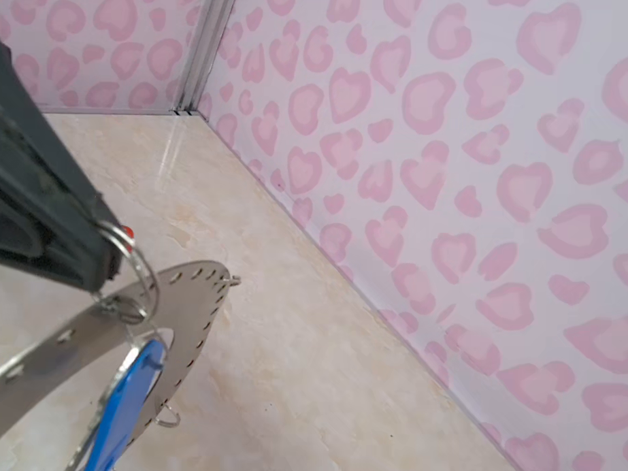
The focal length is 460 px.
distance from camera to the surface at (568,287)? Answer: Approx. 58.1 cm.
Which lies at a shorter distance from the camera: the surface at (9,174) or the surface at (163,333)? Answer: The surface at (9,174).
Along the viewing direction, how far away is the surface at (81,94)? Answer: Approx. 74.7 cm.
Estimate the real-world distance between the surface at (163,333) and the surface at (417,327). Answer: Approx. 60.5 cm.
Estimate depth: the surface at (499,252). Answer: Approx. 61.8 cm.
